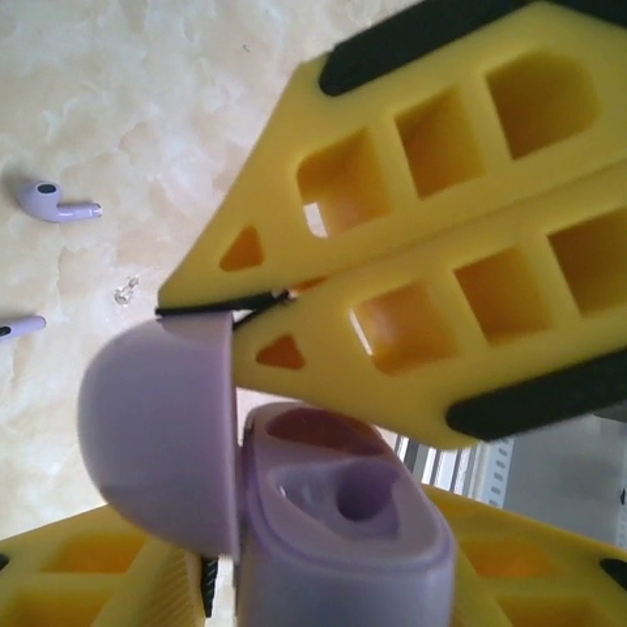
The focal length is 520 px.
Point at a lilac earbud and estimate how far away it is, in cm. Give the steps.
Position in the image: (39, 199)
Opposite edges: (22, 189), (84, 219)
Apparent span = √((84 - 22)² + (219 - 189)²) = 69 px
Real span ≈ 2.6 cm
Depth = focal length × real span / apparent span = 520 × 2.6 / 69 = 19.6 cm
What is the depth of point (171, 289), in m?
0.066
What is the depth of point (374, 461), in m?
0.064
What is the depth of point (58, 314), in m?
0.206
